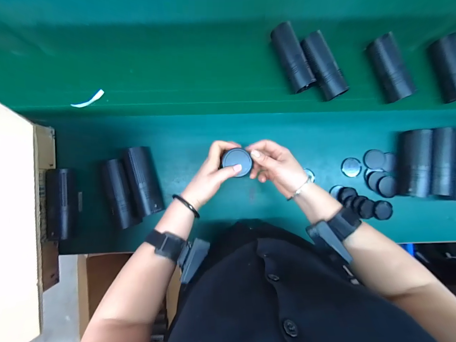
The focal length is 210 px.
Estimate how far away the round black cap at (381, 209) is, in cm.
52.3
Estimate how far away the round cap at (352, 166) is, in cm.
52.7
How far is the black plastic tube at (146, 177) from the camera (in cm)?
50.1
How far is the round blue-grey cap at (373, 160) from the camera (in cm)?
53.0
